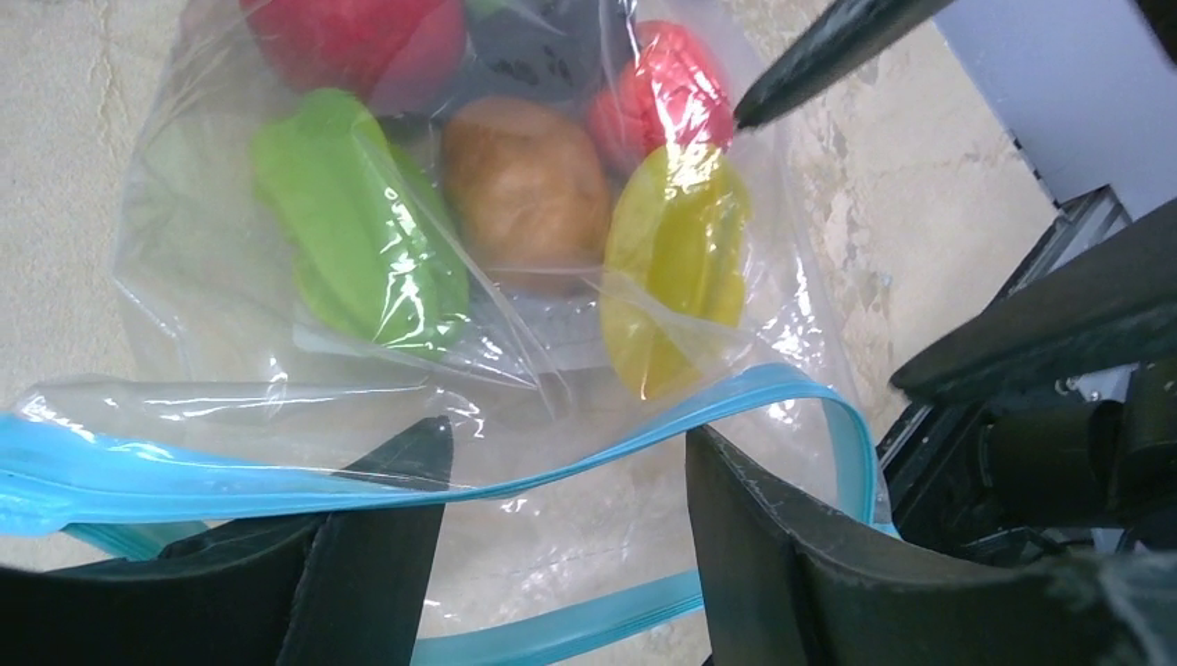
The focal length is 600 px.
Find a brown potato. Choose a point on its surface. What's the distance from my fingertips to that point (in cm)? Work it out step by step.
Where the fingertips would meet: pixel (566, 435), depth ~ 14.8 cm
Brown potato: pixel (525, 183), depth ~ 21.0 cm
Forward = object depth - fingertip depth = 21.0 - 14.8 = 6.2 cm
Right of the fingertips ~ -1.8 cm
Down from the fingertips ~ -7.8 cm
Distance = sqrt(forward**2 + right**2 + down**2) = sqrt(6.2**2 + (-1.8)**2 + (-7.8)**2) = 10.1 cm
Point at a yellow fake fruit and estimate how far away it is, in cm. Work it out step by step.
Position in the image: (684, 207)
Edge pixels: (666, 393), (683, 148)
Size in pixels = sqrt((683 - 666)**2 + (393 - 148)**2) = 246 px
Real size ~ 9.5 cm
Distance = focal length * real size / size in pixels = 600 * 9.5 / 246 = 23.2 cm
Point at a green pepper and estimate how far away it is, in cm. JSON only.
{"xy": [349, 194], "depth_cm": 19.3}
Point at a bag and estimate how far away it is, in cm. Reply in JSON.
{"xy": [460, 229], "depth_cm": 21.4}
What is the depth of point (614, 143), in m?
0.234
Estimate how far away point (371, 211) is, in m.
0.193
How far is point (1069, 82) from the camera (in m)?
0.464
